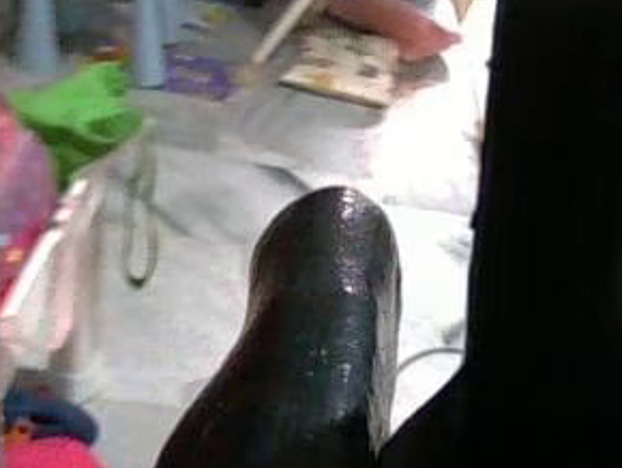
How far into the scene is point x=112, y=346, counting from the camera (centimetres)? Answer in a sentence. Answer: It's 127.3 cm away.
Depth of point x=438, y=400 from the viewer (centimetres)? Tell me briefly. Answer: Roughly 6.8 cm.
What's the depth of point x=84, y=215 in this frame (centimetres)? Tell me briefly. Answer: About 93.9 cm.
